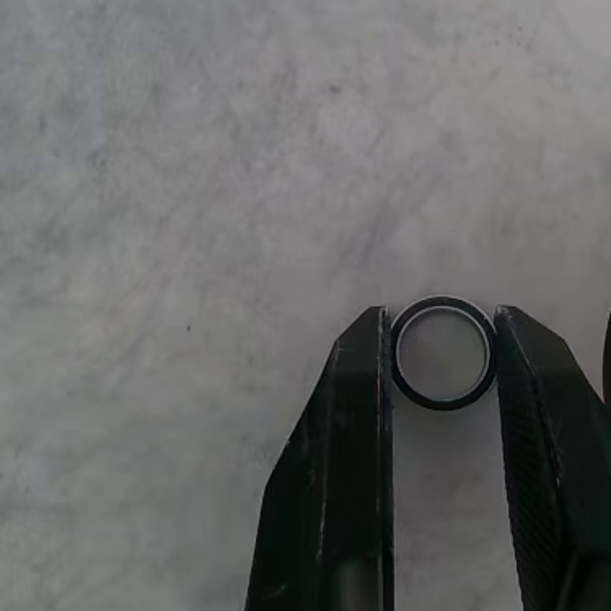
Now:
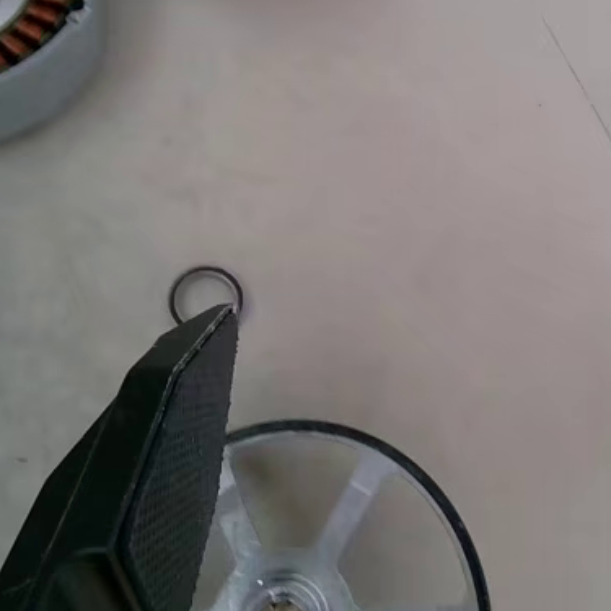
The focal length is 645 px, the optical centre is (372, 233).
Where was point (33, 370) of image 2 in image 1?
out of view
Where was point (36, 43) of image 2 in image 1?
out of view
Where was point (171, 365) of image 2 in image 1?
on the gripper
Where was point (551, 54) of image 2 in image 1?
out of view
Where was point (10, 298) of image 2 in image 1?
out of view
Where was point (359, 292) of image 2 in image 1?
out of view
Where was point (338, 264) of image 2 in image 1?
out of view
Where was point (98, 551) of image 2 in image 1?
on the gripper
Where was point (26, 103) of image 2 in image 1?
out of view
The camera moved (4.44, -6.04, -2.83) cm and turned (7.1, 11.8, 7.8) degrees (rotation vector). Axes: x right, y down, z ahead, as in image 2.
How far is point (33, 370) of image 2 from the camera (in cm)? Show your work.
In image 1: out of view, so can't triangulate
Estimated depth ≈ 15.2 cm
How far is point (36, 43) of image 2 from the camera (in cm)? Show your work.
In image 1: out of view, so can't triangulate
Estimated depth ≈ 15.9 cm
